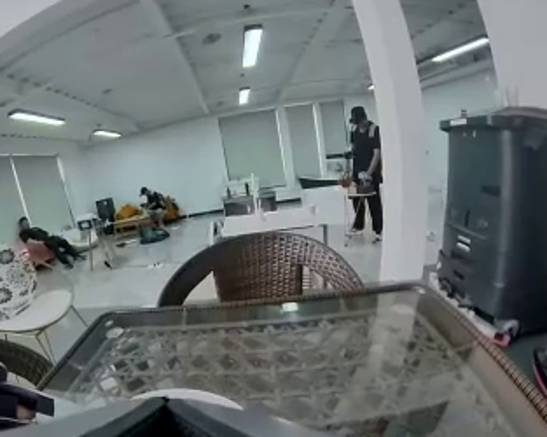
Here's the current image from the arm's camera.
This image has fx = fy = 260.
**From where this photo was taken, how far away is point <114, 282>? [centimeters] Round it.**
around 281 cm

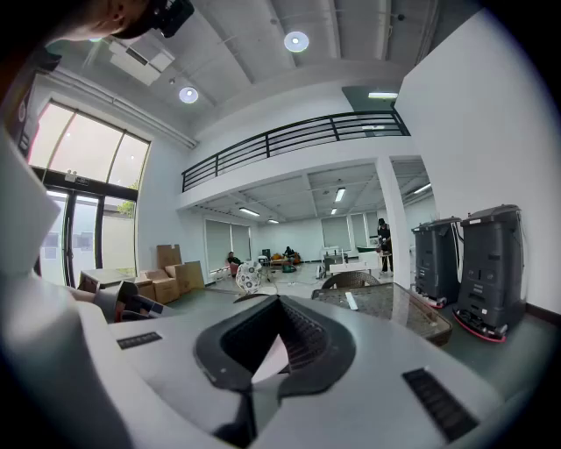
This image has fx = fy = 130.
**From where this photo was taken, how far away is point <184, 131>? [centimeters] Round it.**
around 322 cm

